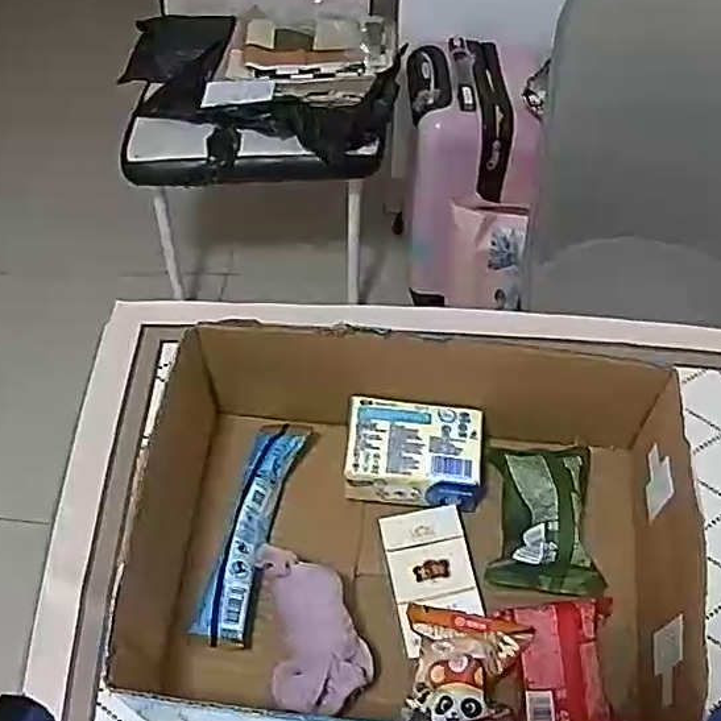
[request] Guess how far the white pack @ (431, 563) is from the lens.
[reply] Approx. 0.552 metres
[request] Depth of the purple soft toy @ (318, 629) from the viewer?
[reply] Approx. 0.499 metres
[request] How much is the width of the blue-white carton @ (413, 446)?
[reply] Approx. 0.097 metres
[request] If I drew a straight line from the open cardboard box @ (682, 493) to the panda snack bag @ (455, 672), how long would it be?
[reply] Approx. 0.186 metres
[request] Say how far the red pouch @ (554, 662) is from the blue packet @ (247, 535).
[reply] Approx. 0.221 metres
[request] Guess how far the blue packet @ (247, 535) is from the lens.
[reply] Approx. 0.544 metres
